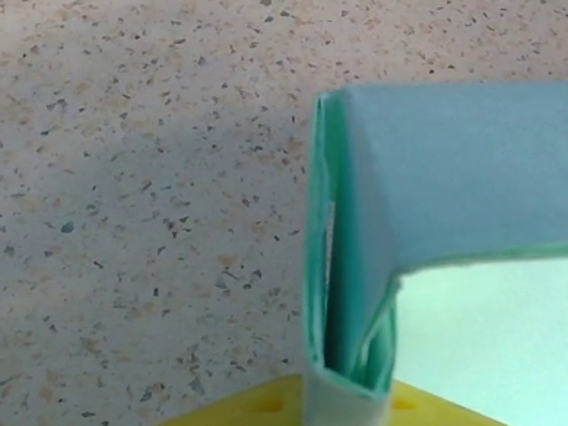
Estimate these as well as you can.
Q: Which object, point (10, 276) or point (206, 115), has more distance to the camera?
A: point (206, 115)
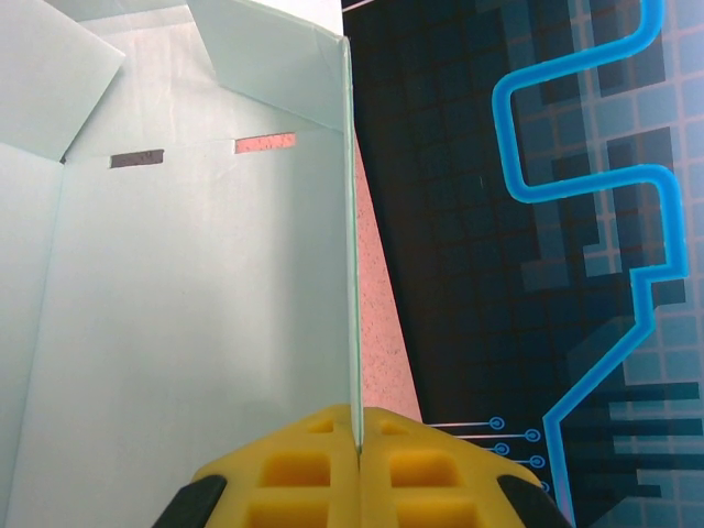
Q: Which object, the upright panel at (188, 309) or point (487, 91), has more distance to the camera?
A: point (487, 91)
